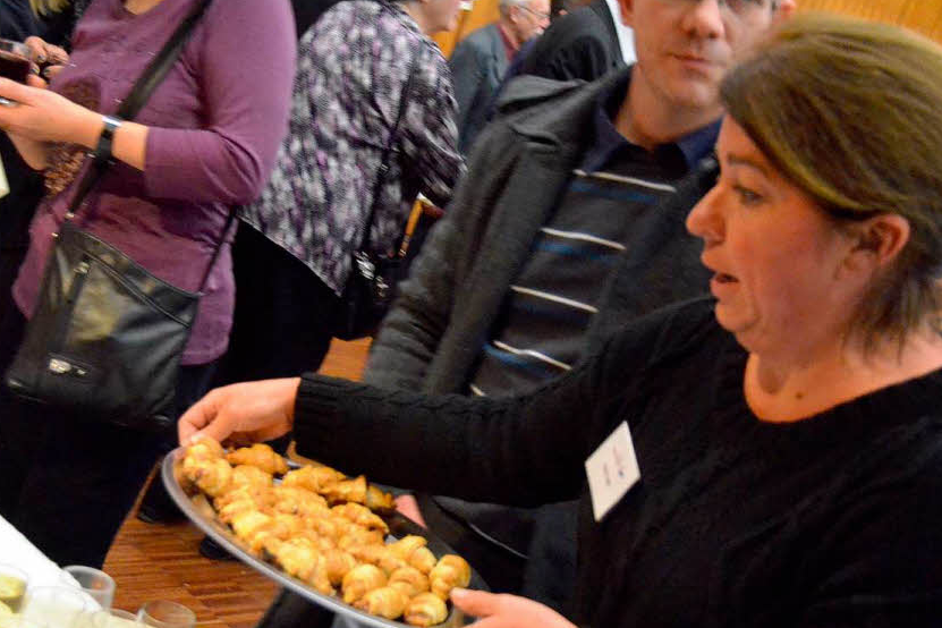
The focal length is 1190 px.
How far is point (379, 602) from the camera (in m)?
1.354
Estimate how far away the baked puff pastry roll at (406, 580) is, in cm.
142.9
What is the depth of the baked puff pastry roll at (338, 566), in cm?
143.1
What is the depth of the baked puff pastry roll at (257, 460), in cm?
159.1
